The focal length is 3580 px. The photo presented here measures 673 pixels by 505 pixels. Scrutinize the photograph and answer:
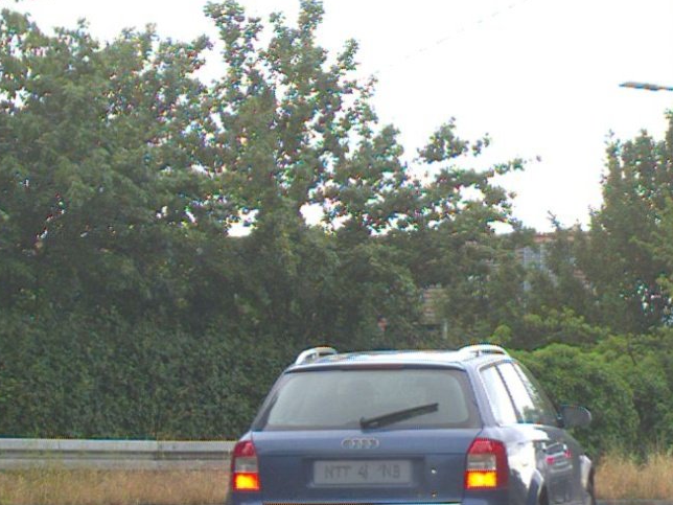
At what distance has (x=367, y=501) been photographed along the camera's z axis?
18.7m

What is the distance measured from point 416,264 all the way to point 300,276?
1387 millimetres

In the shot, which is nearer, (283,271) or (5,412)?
(5,412)

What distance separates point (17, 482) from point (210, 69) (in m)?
8.97

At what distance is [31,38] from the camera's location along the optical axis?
40373 mm

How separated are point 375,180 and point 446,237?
1.36 meters

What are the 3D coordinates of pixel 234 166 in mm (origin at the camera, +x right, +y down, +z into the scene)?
(-1137, -956, 40158)

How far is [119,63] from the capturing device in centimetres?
4038

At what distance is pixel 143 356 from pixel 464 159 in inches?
238

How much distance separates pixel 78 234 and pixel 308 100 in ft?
11.3

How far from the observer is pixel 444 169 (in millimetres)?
44085

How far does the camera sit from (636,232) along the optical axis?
53.8 metres

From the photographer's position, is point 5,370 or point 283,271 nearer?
point 5,370

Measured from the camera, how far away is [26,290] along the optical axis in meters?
40.0

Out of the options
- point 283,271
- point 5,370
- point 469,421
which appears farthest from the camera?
point 283,271

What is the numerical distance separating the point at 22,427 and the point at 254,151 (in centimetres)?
752

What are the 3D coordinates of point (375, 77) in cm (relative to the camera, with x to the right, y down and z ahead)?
(47, -208, 4318)

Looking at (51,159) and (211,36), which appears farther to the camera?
(211,36)

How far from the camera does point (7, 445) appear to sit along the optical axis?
34553mm

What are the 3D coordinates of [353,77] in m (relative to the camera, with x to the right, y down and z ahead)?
(0.21, -2.12, 43.95)

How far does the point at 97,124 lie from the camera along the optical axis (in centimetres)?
3976

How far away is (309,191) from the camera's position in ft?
145

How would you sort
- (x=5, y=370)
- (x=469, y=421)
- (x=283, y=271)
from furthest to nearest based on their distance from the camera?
(x=283, y=271)
(x=5, y=370)
(x=469, y=421)
